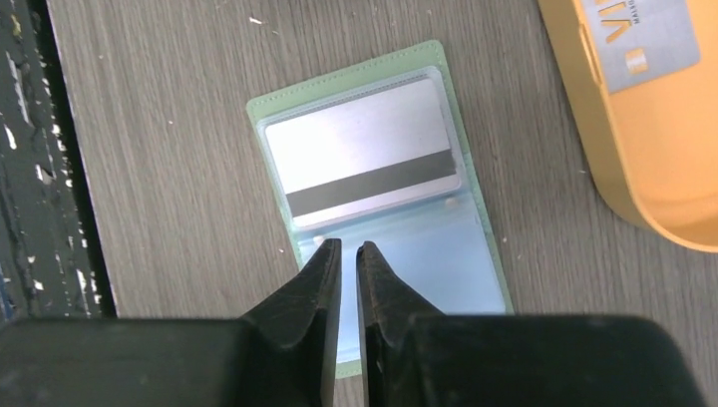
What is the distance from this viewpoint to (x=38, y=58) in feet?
0.779

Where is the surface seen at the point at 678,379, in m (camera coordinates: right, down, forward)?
(0.024, 0.013, 0.032)

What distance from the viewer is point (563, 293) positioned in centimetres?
22.5

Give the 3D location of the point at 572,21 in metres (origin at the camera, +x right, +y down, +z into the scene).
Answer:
(0.086, -0.073, 0.172)

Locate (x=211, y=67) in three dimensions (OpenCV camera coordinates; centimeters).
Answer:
(-7.9, -7.3, 22.8)

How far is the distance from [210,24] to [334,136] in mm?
90

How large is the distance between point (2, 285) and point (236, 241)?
0.151 m

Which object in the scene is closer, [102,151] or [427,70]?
[427,70]

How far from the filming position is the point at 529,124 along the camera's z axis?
0.707 ft

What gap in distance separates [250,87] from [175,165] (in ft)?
0.201

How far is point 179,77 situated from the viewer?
0.231m

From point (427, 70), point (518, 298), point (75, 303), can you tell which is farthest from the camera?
point (75, 303)

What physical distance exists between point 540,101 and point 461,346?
207 mm

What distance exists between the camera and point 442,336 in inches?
1.34

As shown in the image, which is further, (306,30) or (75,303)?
(75,303)

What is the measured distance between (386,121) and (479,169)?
5.4 centimetres

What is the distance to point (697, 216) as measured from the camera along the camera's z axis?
0.206m

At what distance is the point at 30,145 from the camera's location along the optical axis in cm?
24.5

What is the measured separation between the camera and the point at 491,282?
0.224m

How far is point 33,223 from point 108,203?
5.0 centimetres

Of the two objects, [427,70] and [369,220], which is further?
[369,220]

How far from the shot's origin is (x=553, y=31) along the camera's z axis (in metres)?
0.193

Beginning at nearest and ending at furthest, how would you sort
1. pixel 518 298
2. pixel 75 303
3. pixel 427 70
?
pixel 427 70
pixel 518 298
pixel 75 303
